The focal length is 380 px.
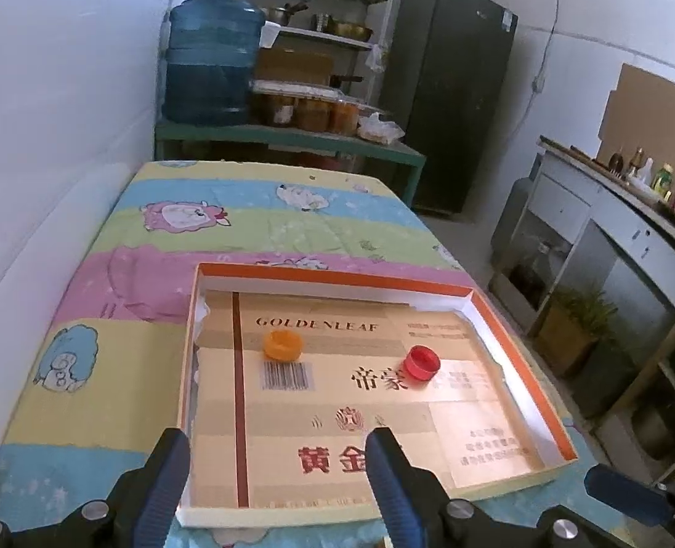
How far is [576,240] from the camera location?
1227 mm

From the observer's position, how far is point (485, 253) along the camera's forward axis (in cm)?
208.6

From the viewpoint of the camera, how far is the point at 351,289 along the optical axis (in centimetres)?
37.8

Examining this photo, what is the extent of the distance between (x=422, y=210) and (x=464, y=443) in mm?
2232

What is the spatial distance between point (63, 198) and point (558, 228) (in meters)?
1.537

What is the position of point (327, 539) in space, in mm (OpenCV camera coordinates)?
(0, 148, 177)

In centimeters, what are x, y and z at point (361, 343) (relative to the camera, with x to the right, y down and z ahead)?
(2.1, 6.0, 32.9)

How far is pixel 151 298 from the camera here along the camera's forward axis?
31.9 centimetres

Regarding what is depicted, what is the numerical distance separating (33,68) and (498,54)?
2.355 meters

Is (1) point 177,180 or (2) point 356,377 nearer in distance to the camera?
(2) point 356,377

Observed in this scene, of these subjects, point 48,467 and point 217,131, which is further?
point 217,131

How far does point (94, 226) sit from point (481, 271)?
1.789 metres

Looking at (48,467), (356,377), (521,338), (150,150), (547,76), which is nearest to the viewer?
(48,467)

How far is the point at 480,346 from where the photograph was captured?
373 mm

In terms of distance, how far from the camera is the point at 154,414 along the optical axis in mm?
218

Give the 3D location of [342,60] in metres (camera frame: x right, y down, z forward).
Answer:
(0.081, -1.332, 2.090)

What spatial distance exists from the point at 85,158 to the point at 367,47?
1.968 metres

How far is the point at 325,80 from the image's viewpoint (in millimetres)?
1110

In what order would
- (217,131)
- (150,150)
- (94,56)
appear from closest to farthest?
(94,56) < (150,150) < (217,131)

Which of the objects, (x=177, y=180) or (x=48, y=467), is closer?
(x=48, y=467)

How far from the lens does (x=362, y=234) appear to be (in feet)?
1.775

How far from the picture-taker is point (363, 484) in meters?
0.215

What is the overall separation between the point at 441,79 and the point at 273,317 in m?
2.050
